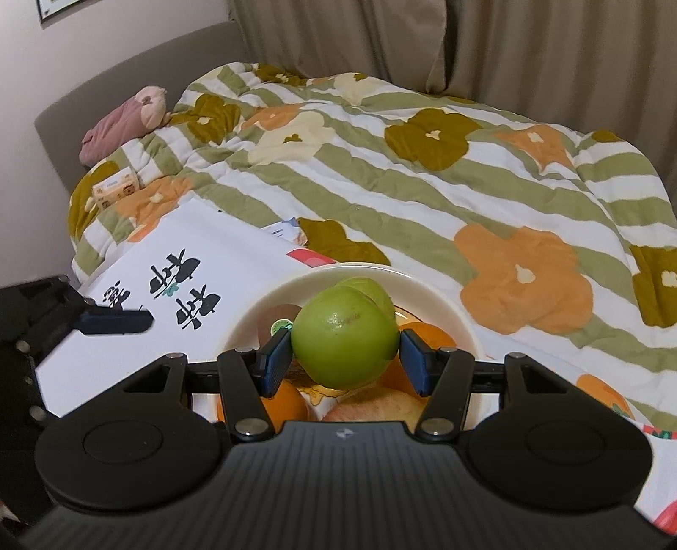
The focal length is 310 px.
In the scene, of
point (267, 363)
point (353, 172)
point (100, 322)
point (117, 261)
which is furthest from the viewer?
point (353, 172)

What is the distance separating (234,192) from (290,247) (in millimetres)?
496

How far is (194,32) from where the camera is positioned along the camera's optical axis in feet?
3.467

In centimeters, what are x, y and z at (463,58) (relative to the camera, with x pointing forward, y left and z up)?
(86.0, -41.3, 68.8)

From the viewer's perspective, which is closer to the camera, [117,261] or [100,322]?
[100,322]

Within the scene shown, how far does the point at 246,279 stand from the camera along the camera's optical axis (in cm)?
31.6

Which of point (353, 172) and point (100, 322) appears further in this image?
point (353, 172)

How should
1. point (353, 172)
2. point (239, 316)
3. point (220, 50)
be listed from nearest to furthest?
point (239, 316) < point (353, 172) < point (220, 50)

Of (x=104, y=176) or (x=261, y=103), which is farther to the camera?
(x=261, y=103)

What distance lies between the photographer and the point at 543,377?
7.3 centimetres

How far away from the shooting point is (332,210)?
0.683 metres

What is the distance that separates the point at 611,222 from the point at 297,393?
0.682 m

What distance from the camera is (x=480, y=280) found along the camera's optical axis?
48.8 centimetres

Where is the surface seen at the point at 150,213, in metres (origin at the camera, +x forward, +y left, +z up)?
(0.758, 0.535, 0.131)

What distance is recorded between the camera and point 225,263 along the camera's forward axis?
33.6 cm

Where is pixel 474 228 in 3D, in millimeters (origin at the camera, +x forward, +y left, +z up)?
(563, -251, 60)

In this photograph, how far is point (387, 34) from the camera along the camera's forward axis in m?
0.927

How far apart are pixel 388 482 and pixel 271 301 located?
0.228 metres

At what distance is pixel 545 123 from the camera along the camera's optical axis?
0.890 meters

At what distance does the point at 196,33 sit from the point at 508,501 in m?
1.660

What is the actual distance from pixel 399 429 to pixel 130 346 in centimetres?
32.6

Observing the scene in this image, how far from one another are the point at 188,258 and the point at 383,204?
0.425 m

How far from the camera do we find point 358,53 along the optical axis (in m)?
1.088
